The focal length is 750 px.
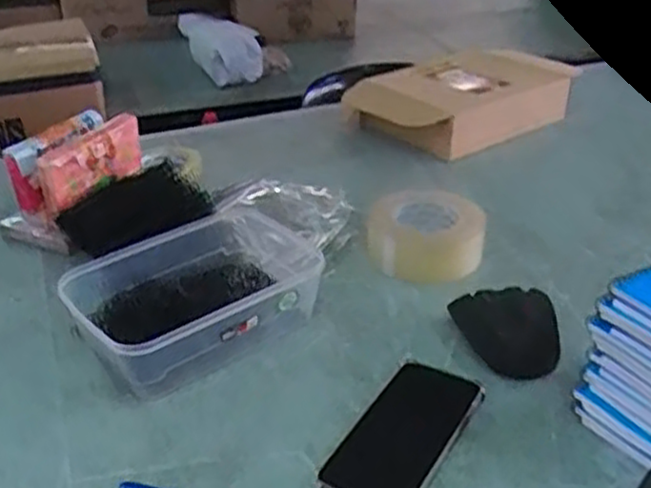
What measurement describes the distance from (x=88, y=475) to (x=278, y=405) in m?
0.168

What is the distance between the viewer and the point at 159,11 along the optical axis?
2.574 meters

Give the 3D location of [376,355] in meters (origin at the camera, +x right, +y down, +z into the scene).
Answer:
(0.048, 0.106, 0.724)

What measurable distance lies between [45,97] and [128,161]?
72.5cm

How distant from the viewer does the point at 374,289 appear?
0.842 m

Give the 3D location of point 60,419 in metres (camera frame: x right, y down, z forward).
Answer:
(-0.233, 0.155, 0.659)

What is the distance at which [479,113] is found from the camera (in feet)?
4.042

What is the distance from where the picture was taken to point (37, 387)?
703 millimetres

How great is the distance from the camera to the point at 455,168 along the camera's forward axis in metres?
1.141

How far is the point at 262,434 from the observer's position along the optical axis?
25.06 inches

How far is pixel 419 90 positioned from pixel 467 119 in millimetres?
113

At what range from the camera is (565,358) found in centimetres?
72.2

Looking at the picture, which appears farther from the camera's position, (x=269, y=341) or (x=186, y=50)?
(x=186, y=50)

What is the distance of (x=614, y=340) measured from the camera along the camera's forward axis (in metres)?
0.603

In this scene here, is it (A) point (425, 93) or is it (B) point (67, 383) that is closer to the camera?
(B) point (67, 383)

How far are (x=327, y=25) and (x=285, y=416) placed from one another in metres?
1.980

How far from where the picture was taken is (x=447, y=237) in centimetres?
88.0

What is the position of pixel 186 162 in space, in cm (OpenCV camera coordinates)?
(-21.6, -12.7, 116.9)

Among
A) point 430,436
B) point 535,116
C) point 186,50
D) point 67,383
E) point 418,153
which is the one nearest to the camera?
point 430,436

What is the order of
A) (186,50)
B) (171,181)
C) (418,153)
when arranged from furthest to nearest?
(186,50)
(418,153)
(171,181)

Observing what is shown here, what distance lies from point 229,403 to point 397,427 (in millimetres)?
150

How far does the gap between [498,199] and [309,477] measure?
0.585 m

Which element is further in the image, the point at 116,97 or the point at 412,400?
the point at 116,97
